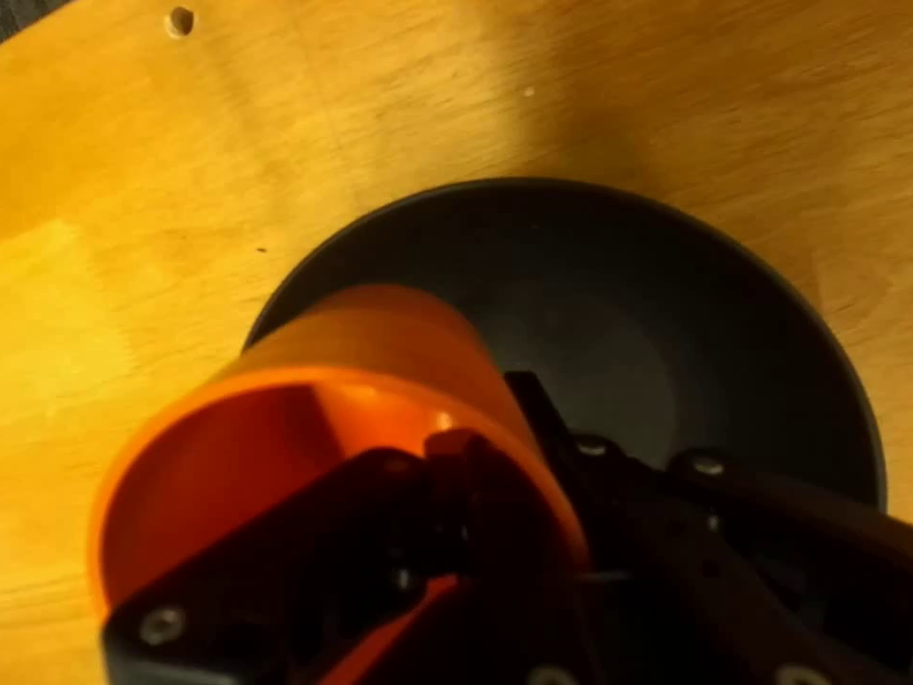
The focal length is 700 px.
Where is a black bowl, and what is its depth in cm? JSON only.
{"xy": [686, 358], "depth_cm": 21.9}
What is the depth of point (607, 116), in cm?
22.1
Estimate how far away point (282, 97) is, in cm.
25.1
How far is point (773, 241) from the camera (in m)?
0.216
